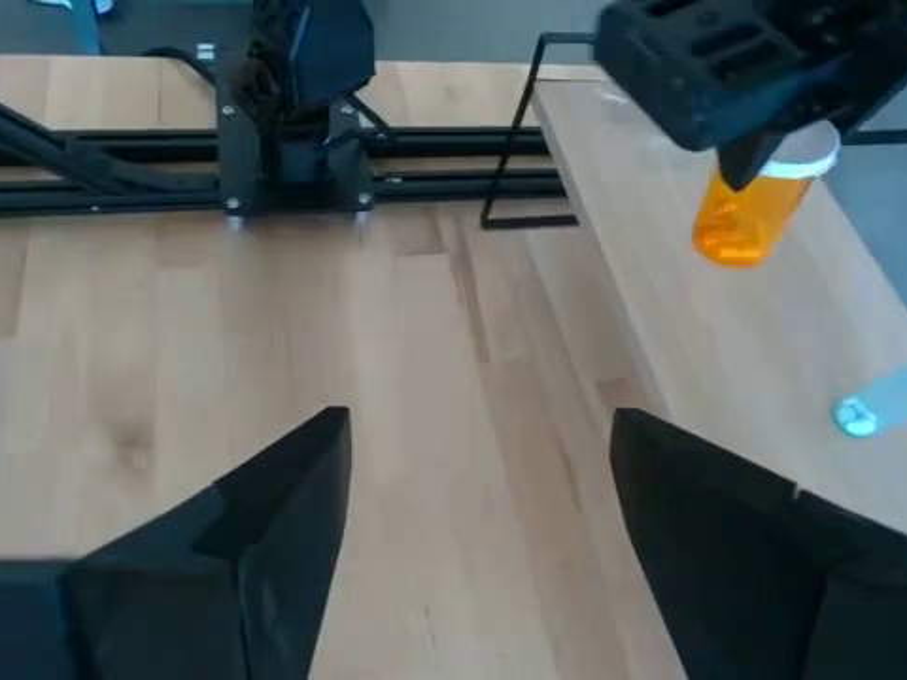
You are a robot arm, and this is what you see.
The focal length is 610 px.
Q1. How much farther forward along the gripper's axis is the bottle near column 745, row 216 than the fingertips? Tell me briefly.
A1. Estimated 19.5 cm.

Q2. How far should you strafe to line up with the white cap near column 804, row 159? Tell me briefly.
A2. Roughly 15.1 cm right.

Q3. Project the fingertip-to-white cap near column 804, row 159 vector onto the approach axis: how long is it? Tell me briefly.
A3. 16.9 cm or so.

Q4. Check whether the bottle near column 745, row 216 lies right of the TCP. Answer yes or no.
A4. Yes.

Q5. Up or down, in the image from the gripper's camera, to point the fingers at the white cap near column 804, row 159? Answer in a sentence.
A5. That's a move up.

Q6. To aim straight at the bottle near column 745, row 216, how far up or down in the gripper's frame should the gripper travel? Tell me briefly.
A6. A correction of 0.8 cm up.

